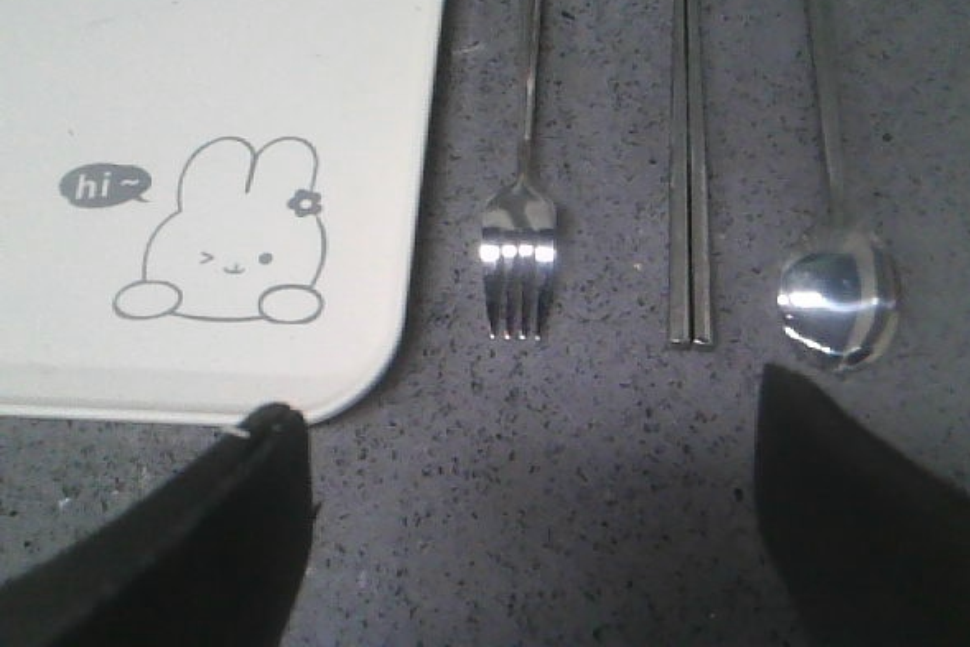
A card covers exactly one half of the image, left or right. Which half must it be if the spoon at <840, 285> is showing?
left
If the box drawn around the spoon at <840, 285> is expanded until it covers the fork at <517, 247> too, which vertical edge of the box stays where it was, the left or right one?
right
